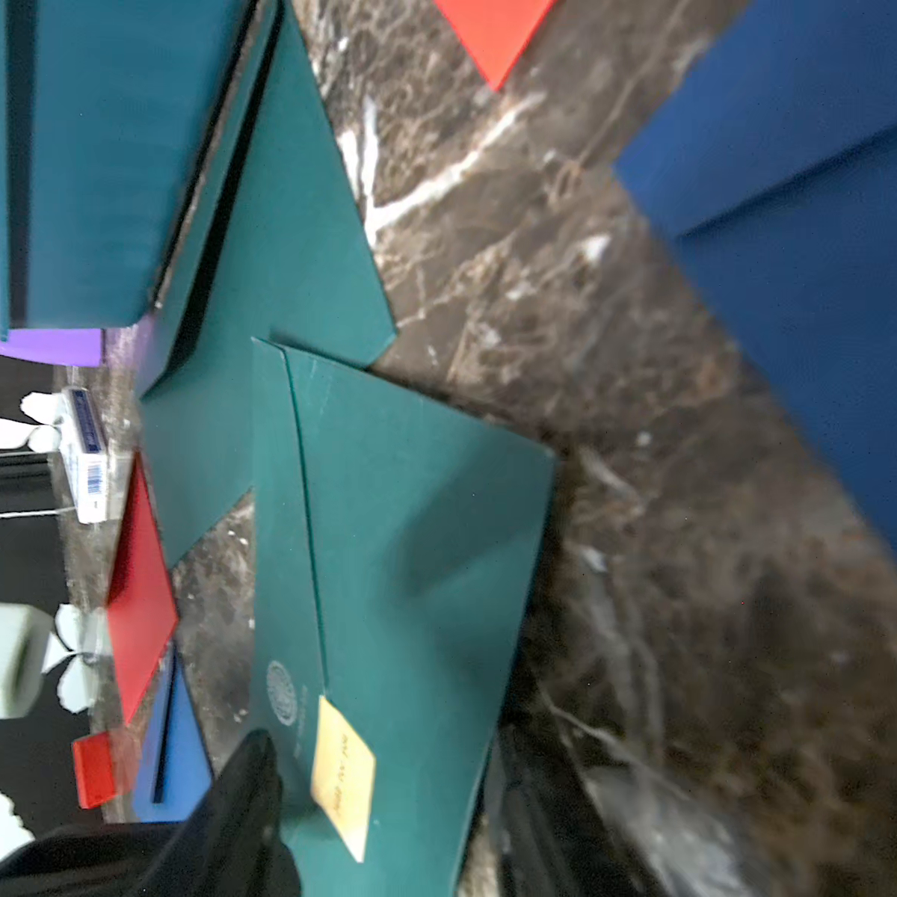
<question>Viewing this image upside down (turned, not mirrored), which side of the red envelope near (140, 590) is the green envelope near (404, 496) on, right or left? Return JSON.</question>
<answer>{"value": "left"}</answer>
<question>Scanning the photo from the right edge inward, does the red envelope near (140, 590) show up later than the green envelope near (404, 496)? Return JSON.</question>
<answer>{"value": "yes"}</answer>
